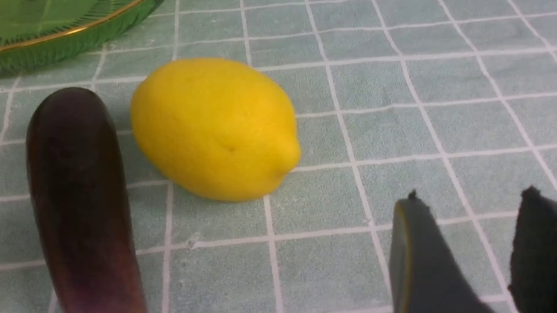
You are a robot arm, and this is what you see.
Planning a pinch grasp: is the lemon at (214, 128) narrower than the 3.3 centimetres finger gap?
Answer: no
